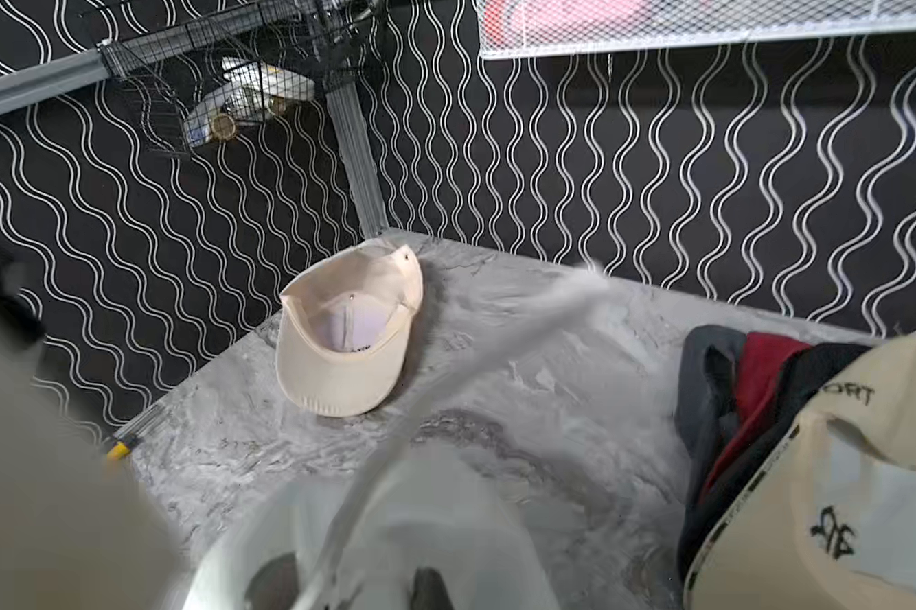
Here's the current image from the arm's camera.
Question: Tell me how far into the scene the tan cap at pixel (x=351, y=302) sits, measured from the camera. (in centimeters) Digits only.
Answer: 75.6

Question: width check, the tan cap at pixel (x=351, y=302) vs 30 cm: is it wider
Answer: no

